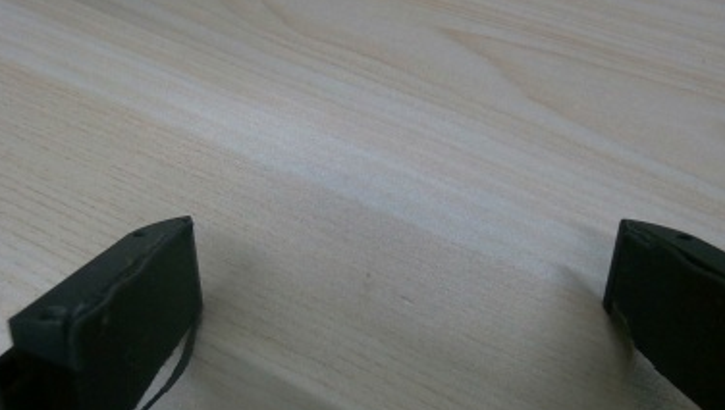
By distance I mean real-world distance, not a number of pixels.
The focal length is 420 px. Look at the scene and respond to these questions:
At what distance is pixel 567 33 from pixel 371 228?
0.096 meters

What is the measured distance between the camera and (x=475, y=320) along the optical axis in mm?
96

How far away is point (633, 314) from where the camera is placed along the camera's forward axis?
0.079 metres

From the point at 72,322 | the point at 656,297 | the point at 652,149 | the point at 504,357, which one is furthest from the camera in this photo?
the point at 652,149

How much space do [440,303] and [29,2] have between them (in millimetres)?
171

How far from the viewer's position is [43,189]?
4.43 inches

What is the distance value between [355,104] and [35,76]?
101 mm

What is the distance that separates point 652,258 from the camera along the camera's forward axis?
2.85 inches

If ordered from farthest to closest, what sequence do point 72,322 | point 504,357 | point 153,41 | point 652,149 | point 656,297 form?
point 153,41 → point 652,149 → point 504,357 → point 656,297 → point 72,322

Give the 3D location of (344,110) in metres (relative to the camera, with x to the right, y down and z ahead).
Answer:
(-0.005, -0.028, 0.124)

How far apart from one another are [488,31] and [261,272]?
106 mm

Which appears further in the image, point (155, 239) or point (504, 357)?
point (504, 357)

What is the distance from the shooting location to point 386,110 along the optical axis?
0.124 meters

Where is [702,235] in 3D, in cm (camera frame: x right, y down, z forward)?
(8.6, 0.8, 10.5)

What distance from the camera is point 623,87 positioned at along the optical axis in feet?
0.416

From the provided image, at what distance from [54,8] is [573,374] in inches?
7.62

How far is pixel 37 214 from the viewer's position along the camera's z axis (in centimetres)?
10.9

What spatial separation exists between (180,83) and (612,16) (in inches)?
5.69

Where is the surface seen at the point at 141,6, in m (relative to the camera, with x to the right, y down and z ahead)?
(-0.077, -0.069, 0.145)

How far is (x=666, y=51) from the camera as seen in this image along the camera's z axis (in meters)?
0.134

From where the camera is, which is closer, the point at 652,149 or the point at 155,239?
the point at 155,239

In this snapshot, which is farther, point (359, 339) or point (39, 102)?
point (39, 102)

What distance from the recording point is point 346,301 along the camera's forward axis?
0.323ft
